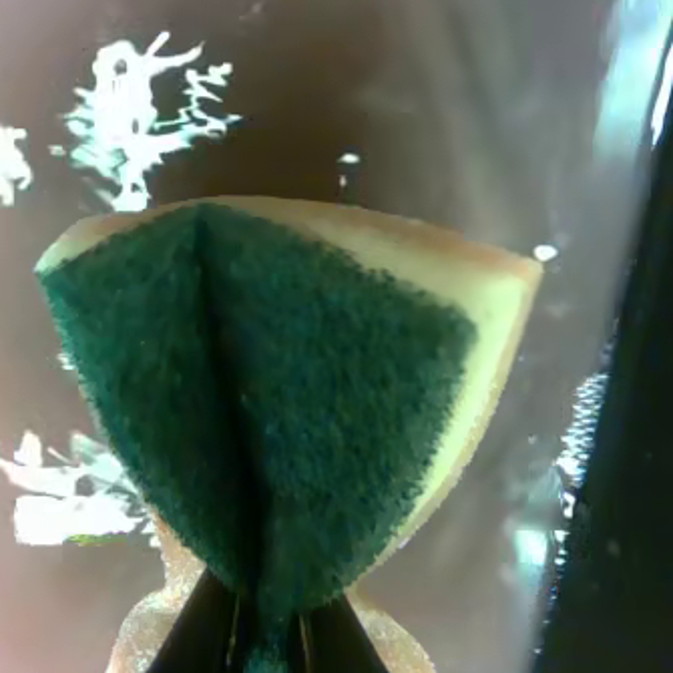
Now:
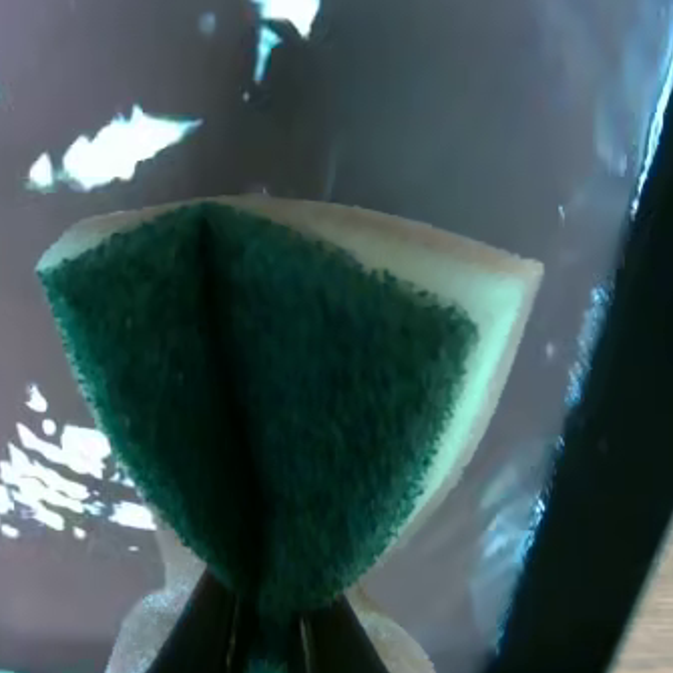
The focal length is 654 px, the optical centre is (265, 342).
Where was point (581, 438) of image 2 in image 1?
[593, 533]
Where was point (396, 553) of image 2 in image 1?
hidden
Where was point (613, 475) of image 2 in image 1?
[633, 588]
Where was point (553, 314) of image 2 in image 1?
[545, 384]
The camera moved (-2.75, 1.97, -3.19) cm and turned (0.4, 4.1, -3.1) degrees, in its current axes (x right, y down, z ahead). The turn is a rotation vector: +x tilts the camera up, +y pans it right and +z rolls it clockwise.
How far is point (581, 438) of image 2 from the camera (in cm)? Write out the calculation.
Same point in image 1: (593, 533)
Lens distortion: small
Without the rotation = (593, 533) rotated by (-0.4, -4.1, 3.1) degrees = (527, 548)
Parallax in y = 548 − 438 = 110 px
Pixels from centre = 548 − 342 = 206 px
Depth = (focal length × move down − pixels from centre × move ahead) ÷ parallax = (654 × 1.97 − 206 × (-3.19)) ÷ 110 = (1288.38 − (-657.14)) ÷ 110 = 1945.52 ÷ 110 = 17.7 cm
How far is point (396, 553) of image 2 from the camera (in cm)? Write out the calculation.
Same point in image 1: hidden, so can't triangulate
Depth by eye ≈ 19.7 cm
